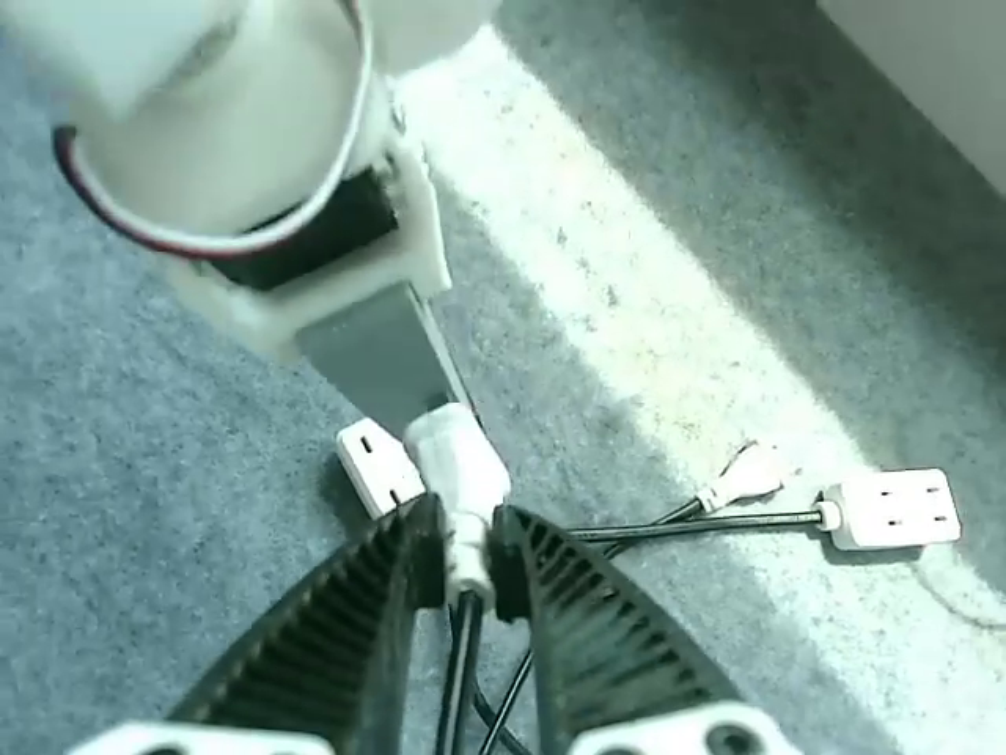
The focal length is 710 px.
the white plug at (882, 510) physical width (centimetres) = 3.1
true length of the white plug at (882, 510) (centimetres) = 5.4
